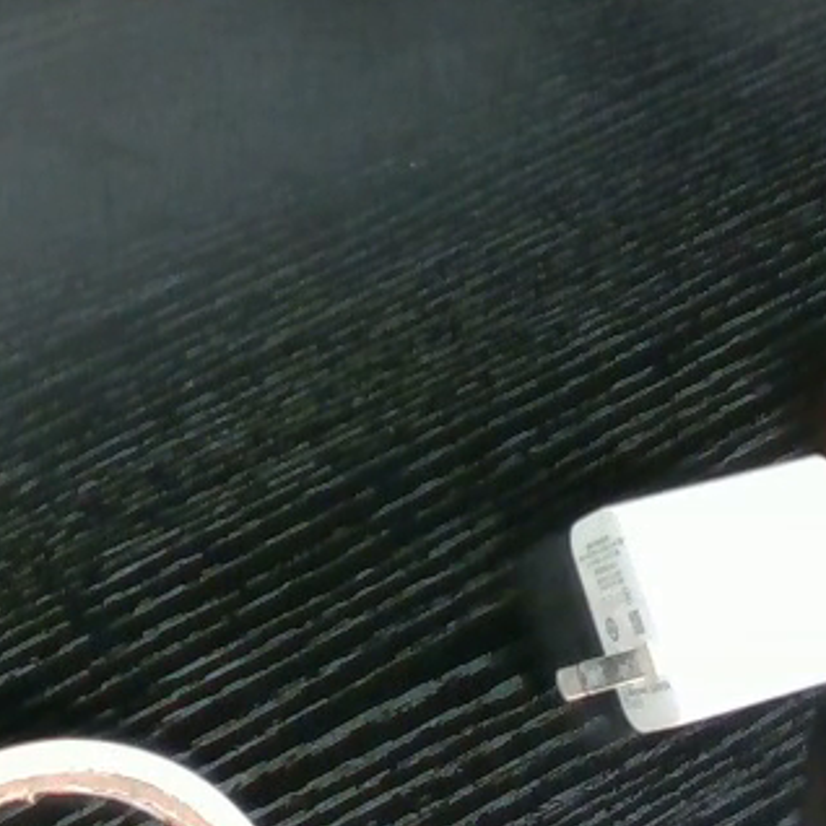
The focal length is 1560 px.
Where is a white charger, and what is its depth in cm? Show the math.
Location: (720, 596)
Edge pixels: (668, 489), (737, 710)
Size in the image = sqrt((737 - 668)^2 + (710 - 489)^2) = 232 px
True size ≈ 4.7 cm
Distance from the camera = focal length * true size / size in the image = 1560 * 4.7 / 232 = 31.6 cm
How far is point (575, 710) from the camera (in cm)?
33.6
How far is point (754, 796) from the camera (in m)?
0.339
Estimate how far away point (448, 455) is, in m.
0.350
